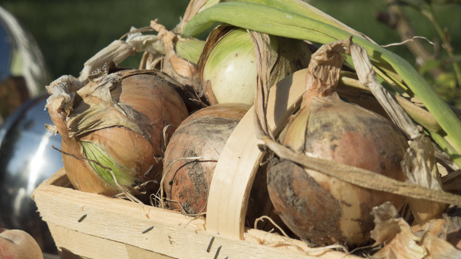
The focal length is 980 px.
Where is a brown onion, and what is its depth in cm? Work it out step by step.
Location: (341, 144)
Edges: (327, 243), (339, 54)
Apparent size = √((339 − 327)² + (243 − 54)²) = 189 px
Physical size ≈ 9.7 cm
Depth = focal length × physical size / apparent size = 980 × 9.7 / 189 = 50.3 cm
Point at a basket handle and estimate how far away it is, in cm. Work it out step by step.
Location: (246, 159)
Edges: (210, 231), (302, 69)
Apparent size = √((302 − 210)² + (231 − 69)²) = 186 px
Physical size ≈ 10.0 cm
Depth = focal length × physical size / apparent size = 980 × 10.0 / 186 = 52.7 cm
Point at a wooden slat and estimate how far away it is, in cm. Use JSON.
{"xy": [256, 257], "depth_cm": 51.9}
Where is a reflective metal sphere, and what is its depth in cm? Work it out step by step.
Location: (20, 170)
Edges: (15, 228), (28, 102)
Apparent size = √((28 − 15)² + (228 − 102)²) = 127 px
Physical size ≈ 10.4 cm
Depth = focal length × physical size / apparent size = 980 × 10.4 / 127 = 80.3 cm
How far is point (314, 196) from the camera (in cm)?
49.4
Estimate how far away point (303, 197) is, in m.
0.498
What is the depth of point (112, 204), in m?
0.582
